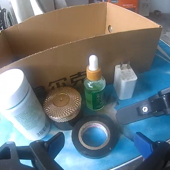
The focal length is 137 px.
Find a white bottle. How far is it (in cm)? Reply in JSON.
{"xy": [18, 103], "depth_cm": 14.4}
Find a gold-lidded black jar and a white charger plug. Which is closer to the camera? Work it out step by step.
Gold-lidded black jar: at (62, 104), depth ~ 19.6 cm
White charger plug: at (125, 81), depth ~ 21.9 cm
Compare the depths: 19.6 < 21.9
Answer: gold-lidded black jar
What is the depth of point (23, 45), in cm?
31.7
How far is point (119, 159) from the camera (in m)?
0.191
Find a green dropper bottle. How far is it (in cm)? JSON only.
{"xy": [94, 86], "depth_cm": 20.1}
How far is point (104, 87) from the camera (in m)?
0.207
